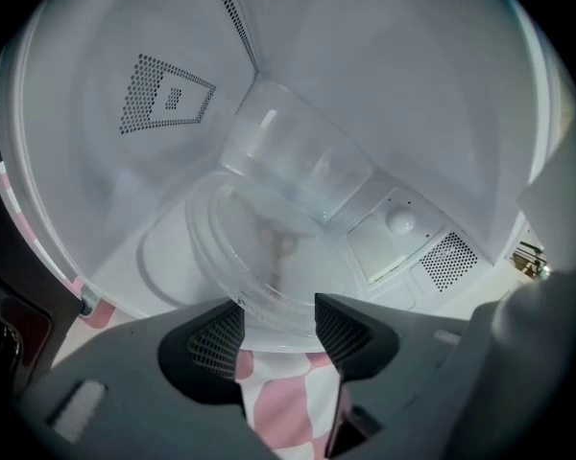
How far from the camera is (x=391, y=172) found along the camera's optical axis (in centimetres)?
20.1

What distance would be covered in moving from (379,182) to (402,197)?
6.0 cm

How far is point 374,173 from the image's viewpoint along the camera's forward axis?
0.245 m

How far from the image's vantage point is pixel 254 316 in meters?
0.106

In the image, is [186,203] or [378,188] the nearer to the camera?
[186,203]

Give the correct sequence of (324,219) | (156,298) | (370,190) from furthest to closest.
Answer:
(324,219) → (370,190) → (156,298)

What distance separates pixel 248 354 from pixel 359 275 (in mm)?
173

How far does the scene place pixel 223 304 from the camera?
0.256 ft

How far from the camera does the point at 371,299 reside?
16.6cm

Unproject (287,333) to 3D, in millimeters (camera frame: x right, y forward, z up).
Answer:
(0, 110, -90)

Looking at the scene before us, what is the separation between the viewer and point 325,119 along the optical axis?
204 millimetres

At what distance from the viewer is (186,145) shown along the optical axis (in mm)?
140

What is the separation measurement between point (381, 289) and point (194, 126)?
314 mm

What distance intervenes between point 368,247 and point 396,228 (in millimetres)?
50

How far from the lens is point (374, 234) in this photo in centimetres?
20.4

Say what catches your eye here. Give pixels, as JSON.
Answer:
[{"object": "turntable plate", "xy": [265, 264]}]

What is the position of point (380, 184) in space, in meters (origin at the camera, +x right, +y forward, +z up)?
(0.163, 0.227, 0.080)

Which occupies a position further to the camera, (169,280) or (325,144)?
(325,144)
